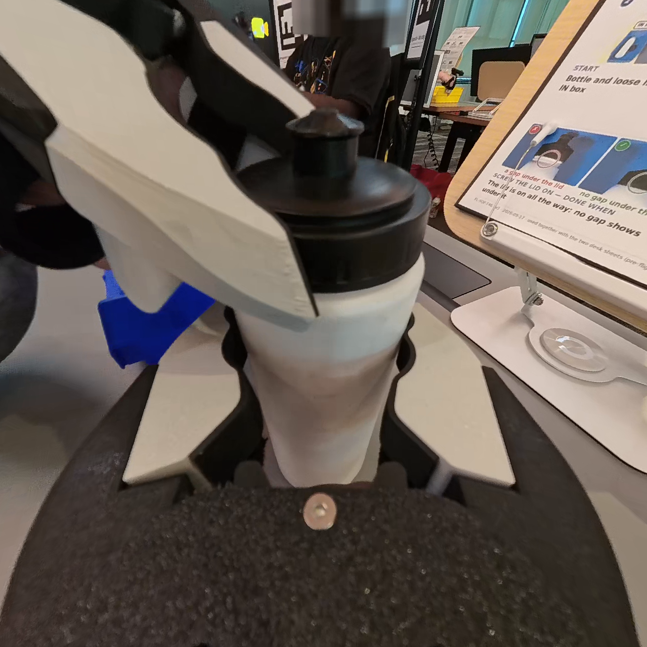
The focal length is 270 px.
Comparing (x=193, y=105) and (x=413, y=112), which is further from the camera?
(x=413, y=112)

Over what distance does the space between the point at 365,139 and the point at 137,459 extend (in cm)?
136.2

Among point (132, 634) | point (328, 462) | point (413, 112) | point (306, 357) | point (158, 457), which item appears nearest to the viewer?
point (132, 634)

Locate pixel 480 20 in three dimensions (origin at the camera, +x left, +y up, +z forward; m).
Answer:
(-2.836, 5.486, 4.919)

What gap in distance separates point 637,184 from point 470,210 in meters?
0.105

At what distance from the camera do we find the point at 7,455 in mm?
214

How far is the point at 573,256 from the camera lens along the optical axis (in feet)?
0.660

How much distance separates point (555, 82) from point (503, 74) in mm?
2503

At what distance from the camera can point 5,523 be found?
0.182 metres

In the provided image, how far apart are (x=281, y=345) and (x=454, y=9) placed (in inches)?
292.33

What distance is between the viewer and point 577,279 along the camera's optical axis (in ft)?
0.618

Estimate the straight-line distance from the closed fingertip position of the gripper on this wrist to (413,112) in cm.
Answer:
100.5

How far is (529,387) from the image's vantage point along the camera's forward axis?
27.6 cm

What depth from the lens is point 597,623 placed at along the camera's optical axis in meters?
0.041

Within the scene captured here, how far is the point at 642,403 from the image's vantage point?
0.262 metres

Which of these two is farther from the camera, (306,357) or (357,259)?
(306,357)

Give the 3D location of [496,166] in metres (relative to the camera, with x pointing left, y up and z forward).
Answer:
(-0.159, 0.144, 0.249)

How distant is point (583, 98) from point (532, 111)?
0.033 m

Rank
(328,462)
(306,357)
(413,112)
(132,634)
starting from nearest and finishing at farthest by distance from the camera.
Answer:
(132,634) < (306,357) < (328,462) < (413,112)

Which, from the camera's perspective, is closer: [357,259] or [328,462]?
[357,259]

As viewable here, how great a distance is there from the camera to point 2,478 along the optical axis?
0.202 m

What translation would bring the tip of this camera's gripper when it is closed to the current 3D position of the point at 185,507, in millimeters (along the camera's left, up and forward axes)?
(25, -44, -94)

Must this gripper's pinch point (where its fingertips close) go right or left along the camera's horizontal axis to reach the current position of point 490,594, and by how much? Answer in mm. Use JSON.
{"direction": "right", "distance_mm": 25}

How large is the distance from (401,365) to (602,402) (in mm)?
292

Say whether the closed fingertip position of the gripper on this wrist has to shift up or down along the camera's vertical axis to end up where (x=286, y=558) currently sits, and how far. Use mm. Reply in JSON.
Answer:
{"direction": "down", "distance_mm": 48}

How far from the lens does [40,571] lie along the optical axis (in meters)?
0.045

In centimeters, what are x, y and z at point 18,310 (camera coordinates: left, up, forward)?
(21.9, 0.9, 19.5)
